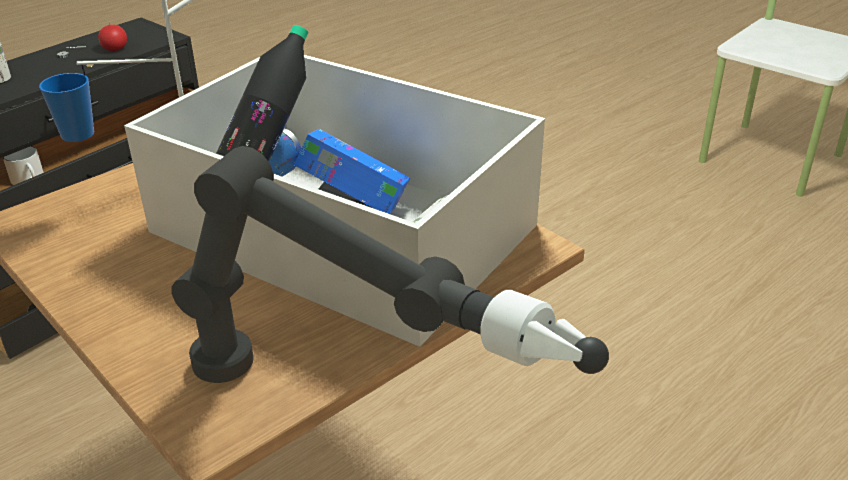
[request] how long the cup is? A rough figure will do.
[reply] 12 cm
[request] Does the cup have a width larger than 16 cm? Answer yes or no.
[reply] no
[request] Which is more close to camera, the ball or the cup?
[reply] the ball
